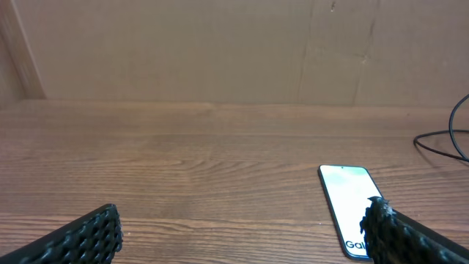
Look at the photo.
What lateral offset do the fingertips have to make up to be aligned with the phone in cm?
Right 16.5 cm
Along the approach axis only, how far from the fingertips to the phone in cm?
20.4 cm
